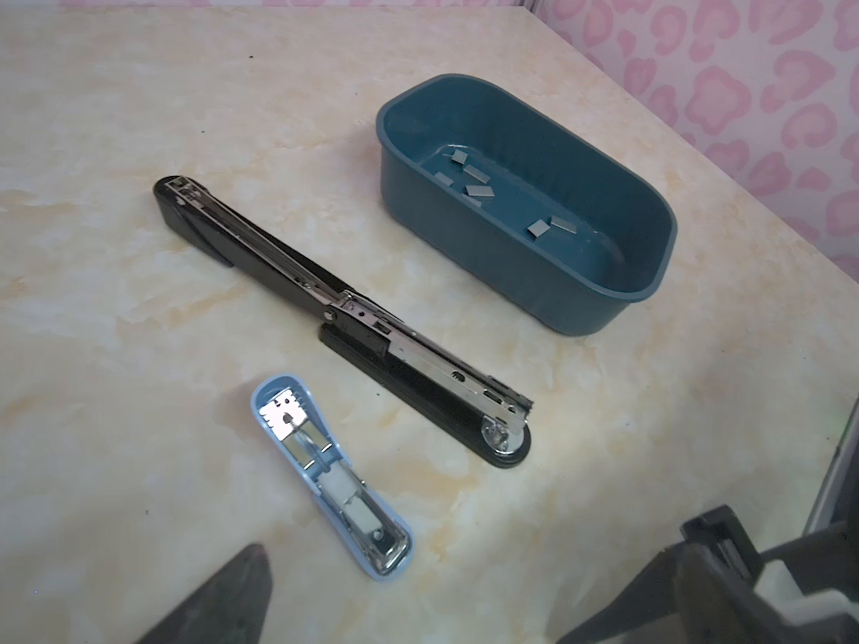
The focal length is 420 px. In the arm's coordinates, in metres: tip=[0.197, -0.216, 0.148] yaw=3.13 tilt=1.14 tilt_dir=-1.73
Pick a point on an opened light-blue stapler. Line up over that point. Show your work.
Opened light-blue stapler: pixel (332, 480)
Spot straight below the gripper: (379, 628)
Error right in the picture ≈ -0.034 m
Error up in the picture ≈ 0.059 m
Picture right, in the arm's axes = (cos(yaw), sin(yaw)) = (cos(3.13), sin(3.13)) = (-1.000, 0.012)
Picture up, in the arm's axes = (-sin(yaw), cos(yaw)) = (-0.012, -1.000)
Move = error right * picture right + error up * picture up = -0.034 * (-1.000, 0.012) + 0.059 * (-0.012, -1.000) = (0.033, -0.059) m
Target = tip + move = (0.197, -0.216) + (0.033, -0.059) = (0.230, -0.275) m
Length of the move = sqrt(0.033^2 + (-0.059)^2) = 0.068 m
Lined up before moving (within 0.02 m)? 0.068 >= 0.02, so no
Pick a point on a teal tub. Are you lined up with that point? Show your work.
Teal tub: pixel (534, 292)
Spot straight below the gripper: (379, 628)
Error right in the picture ≈ 0.088 m
Error up in the picture ≈ 0.194 m
Picture right, in the arm's axes = (cos(yaw), sin(yaw)) = (cos(3.13), sin(3.13)) = (-1.000, 0.012)
Picture up, in the arm's axes = (-sin(yaw), cos(yaw)) = (-0.012, -1.000)
Move = error right * picture right + error up * picture up = 0.088 * (-1.000, 0.012) + 0.194 * (-0.012, -1.000) = (-0.090, -0.193) m
Target = tip + move = (0.197, -0.216) + (-0.090, -0.193) = (0.107, -0.409) m
Length of the move = sqrt((-0.090)^2 + (-0.193)^2) = 0.213 m
Lined up (within 0.02 m)? 0.213 >= 0.02, so no
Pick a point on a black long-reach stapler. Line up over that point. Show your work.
Black long-reach stapler: pixel (340, 317)
Spot straight below the gripper: (379, 628)
Error right in the picture ≈ -0.046 m
Error up in the picture ≈ 0.148 m
Picture right, in the arm's axes = (cos(yaw), sin(yaw)) = (cos(3.13), sin(3.13)) = (-1.000, 0.012)
Picture up, in the arm's axes = (-sin(yaw), cos(yaw)) = (-0.012, -1.000)
Move = error right * picture right + error up * picture up = -0.046 * (-1.000, 0.012) + 0.148 * (-0.012, -1.000) = (0.044, -0.149) m
Target = tip + move = (0.197, -0.216) + (0.044, -0.149) = (0.241, -0.365) m
Length of the move = sqrt(0.044^2 + (-0.149)^2) = 0.155 m
Lined up before moving (within 0.02 m)? 0.155 >= 0.02, so no
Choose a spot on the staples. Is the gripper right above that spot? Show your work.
Staples: pixel (537, 227)
Spot straight below the gripper: (379, 628)
Error right in the picture ≈ 0.110 m
Error up in the picture ≈ 0.292 m
Picture right, in the arm's axes = (cos(yaw), sin(yaw)) = (cos(3.13), sin(3.13)) = (-1.000, 0.012)
Picture up, in the arm's axes = (-sin(yaw), cos(yaw)) = (-0.012, -1.000)
Move = error right * picture right + error up * picture up = 0.110 * (-1.000, 0.012) + 0.292 * (-0.012, -1.000) = (-0.114, -0.291) m
Target = tip + move = (0.197, -0.216) + (-0.114, -0.291) = (0.083, -0.507) m
Length of the move = sqrt((-0.114)^2 + (-0.291)^2) = 0.313 m
Lined up (within 0.02 m)? 0.313 >= 0.02, so no
